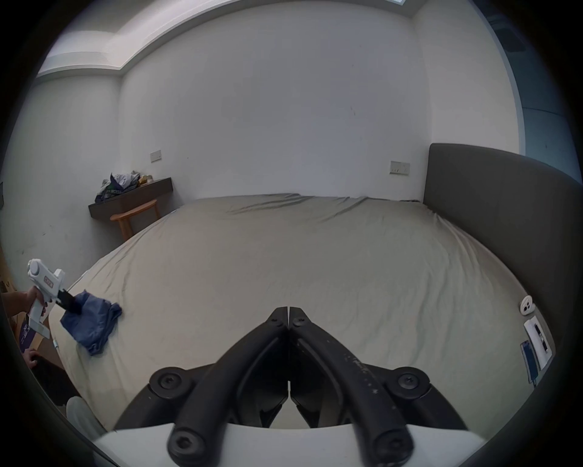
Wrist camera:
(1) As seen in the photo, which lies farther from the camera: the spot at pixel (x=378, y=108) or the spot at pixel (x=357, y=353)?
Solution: the spot at pixel (x=378, y=108)
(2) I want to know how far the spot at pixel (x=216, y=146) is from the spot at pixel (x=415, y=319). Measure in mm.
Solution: 1541 millimeters
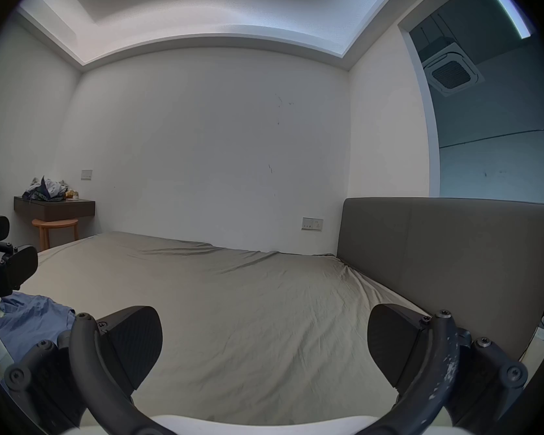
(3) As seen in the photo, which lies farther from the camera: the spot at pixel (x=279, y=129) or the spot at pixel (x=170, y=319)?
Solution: the spot at pixel (x=279, y=129)
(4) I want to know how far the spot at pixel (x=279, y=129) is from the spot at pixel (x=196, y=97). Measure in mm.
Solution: 769 millimeters
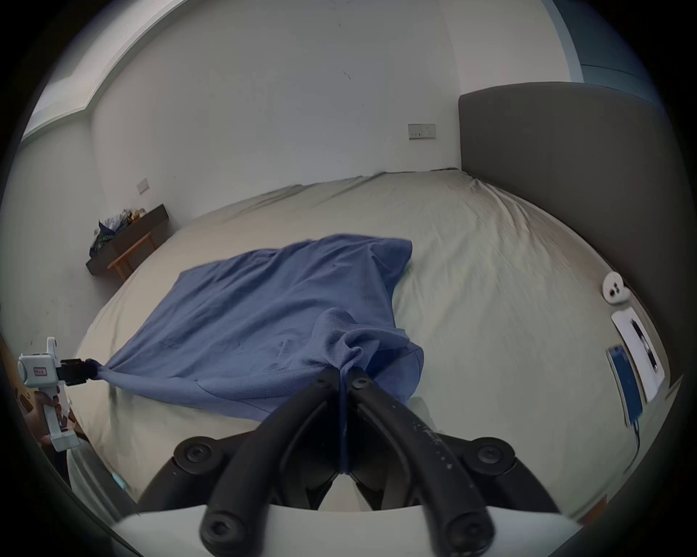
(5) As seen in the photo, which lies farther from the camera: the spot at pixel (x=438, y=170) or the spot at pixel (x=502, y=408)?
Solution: the spot at pixel (x=438, y=170)
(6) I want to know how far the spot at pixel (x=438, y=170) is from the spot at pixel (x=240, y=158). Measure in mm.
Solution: 1272 millimeters
